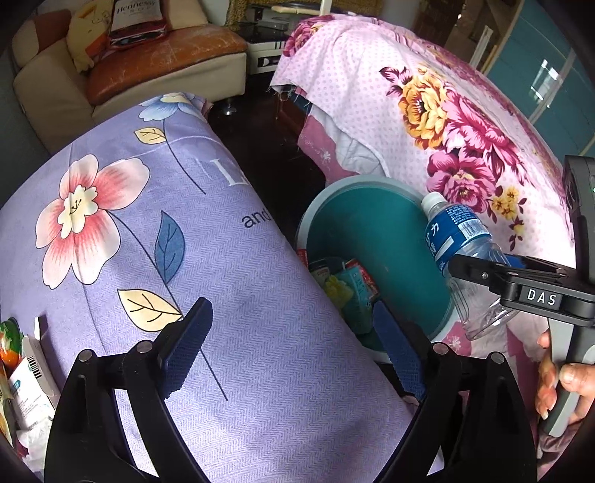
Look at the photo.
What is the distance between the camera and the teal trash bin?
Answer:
38.7 centimeters
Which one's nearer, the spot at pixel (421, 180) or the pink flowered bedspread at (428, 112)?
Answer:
the pink flowered bedspread at (428, 112)
